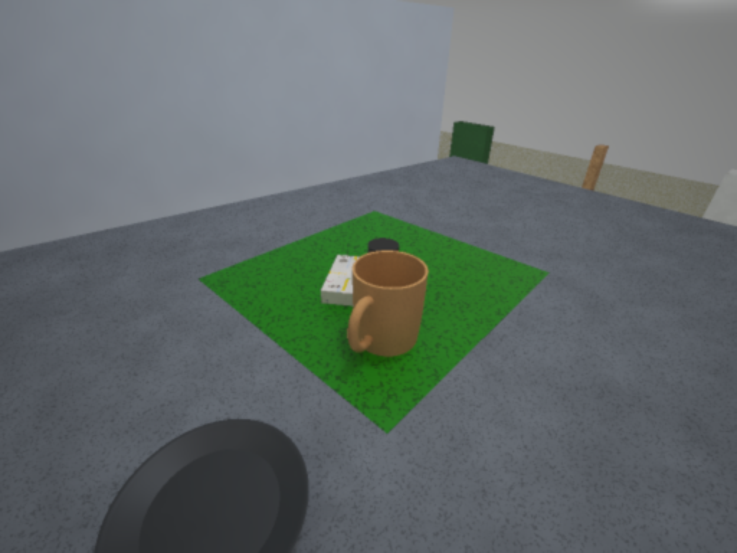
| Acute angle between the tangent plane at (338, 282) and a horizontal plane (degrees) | 0 |
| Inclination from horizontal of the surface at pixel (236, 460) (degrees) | 0 |
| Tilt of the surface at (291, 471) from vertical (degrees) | 65 |
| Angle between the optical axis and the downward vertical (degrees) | 58 |
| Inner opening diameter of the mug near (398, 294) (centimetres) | 7.2 |
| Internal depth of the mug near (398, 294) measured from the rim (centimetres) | 8.0 |
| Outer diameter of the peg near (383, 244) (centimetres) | 4.2 |
